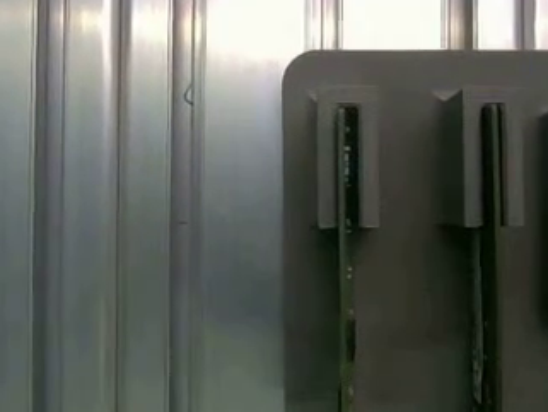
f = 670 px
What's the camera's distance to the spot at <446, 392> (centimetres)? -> Roughly 18.6 centimetres.
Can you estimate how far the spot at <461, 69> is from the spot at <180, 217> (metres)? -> Roughly 0.092 metres.
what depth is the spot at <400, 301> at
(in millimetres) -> Roughly 187 millimetres.
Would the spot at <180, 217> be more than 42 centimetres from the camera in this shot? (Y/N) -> N.
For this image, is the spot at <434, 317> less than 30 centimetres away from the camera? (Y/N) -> Y.
